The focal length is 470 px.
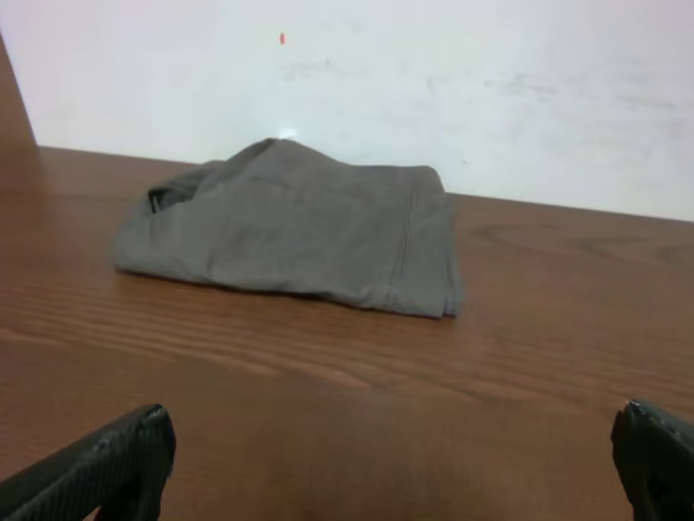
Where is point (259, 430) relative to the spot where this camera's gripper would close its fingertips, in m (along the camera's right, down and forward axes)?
(-0.061, 0.070, 0.197)

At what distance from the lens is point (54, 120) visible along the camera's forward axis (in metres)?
0.646

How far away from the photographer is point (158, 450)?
0.094 m

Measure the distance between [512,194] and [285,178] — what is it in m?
0.284

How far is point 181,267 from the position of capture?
0.391m

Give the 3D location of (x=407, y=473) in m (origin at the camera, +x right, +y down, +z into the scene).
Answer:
(0.035, 0.122, 0.266)

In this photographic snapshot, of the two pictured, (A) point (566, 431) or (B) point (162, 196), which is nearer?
(A) point (566, 431)

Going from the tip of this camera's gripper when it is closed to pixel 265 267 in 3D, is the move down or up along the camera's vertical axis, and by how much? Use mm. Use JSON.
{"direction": "up", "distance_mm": 28}

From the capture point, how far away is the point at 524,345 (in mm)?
359

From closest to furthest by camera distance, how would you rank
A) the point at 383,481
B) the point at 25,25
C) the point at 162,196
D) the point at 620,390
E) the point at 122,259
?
the point at 383,481
the point at 620,390
the point at 122,259
the point at 162,196
the point at 25,25

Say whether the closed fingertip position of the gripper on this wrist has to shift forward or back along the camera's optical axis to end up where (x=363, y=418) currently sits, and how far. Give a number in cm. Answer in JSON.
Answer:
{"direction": "forward", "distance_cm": 20.4}

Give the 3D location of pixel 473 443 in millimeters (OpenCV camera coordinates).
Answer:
(79, 113, 284)

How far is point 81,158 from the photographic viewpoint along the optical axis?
643 mm

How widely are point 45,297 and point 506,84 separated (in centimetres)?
49.2

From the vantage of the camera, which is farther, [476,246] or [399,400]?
[476,246]

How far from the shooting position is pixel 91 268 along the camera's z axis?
1.426 ft

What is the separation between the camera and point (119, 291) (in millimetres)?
407

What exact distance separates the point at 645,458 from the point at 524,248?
429mm

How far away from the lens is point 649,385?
32.3 centimetres

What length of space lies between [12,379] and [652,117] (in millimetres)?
637

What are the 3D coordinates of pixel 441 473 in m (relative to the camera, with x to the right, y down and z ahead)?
(0.055, 0.123, 0.266)

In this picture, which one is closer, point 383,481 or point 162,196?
point 383,481

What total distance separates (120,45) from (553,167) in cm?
53.5

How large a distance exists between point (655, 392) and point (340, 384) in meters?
0.227

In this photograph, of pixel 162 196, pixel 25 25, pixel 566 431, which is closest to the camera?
pixel 566 431

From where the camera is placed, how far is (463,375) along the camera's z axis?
33.0cm

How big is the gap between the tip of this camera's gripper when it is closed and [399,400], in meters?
0.227
